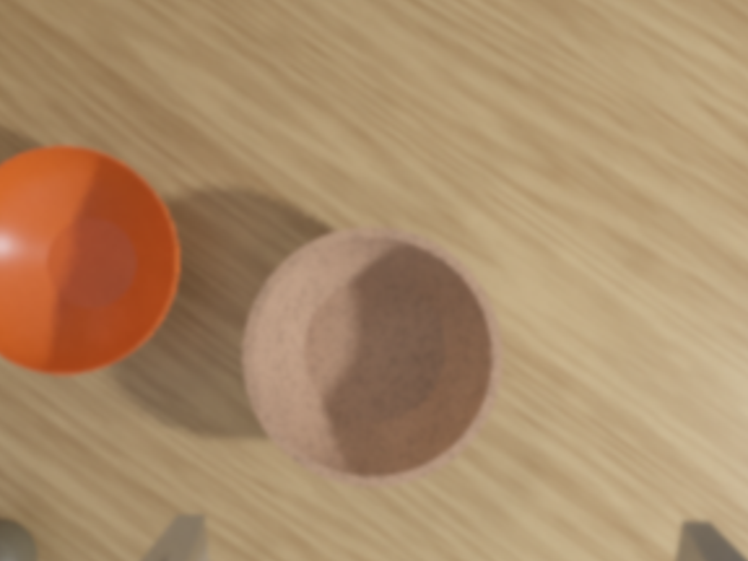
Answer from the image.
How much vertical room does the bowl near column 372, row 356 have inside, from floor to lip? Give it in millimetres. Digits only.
44
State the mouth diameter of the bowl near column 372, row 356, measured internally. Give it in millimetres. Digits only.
111
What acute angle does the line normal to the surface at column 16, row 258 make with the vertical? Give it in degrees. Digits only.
38
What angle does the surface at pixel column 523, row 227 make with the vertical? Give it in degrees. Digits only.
90
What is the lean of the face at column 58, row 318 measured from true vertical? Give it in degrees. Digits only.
54
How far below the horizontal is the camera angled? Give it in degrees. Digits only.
88
